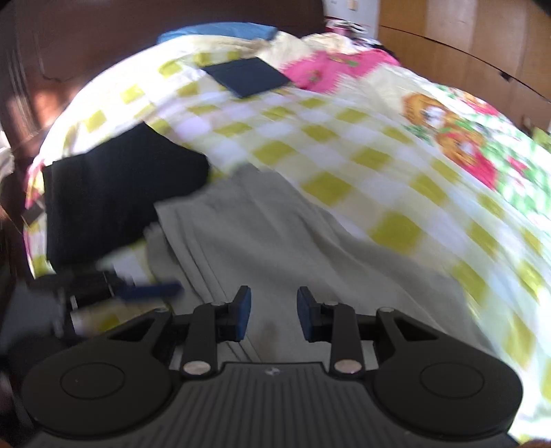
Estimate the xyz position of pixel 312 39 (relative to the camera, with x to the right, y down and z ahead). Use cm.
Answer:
(19.1, -85.8, 91.2)

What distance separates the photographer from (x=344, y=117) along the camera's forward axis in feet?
1.57

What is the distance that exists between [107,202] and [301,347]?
27.7 centimetres

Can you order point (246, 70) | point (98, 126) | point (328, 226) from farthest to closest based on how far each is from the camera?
point (246, 70) → point (98, 126) → point (328, 226)

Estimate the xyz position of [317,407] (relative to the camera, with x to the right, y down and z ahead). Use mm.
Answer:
(10, 37, 43)

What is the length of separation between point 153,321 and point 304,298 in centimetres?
6.4

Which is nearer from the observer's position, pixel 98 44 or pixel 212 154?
pixel 212 154

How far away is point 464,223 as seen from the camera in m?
0.28

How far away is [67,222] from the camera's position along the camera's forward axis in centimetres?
24.2

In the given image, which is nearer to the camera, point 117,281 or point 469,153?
point 117,281

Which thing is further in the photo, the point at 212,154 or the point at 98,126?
the point at 98,126

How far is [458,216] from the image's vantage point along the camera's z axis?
11.49 inches

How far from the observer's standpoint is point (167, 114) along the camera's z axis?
457mm

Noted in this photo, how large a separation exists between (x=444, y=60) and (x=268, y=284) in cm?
222.9

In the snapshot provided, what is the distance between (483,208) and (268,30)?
82.6 cm

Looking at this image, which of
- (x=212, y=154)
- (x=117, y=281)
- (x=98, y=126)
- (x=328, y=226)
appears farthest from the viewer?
(x=98, y=126)

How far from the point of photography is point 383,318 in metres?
0.08

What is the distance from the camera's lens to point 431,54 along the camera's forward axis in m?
1.37

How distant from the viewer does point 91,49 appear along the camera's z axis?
486 millimetres

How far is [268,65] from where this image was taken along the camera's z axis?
26.69 inches

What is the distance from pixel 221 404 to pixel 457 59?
230.0 cm

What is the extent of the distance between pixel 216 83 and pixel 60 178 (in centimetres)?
42.7

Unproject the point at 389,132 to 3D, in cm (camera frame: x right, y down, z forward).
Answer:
(22.4, -18.4, 42.2)
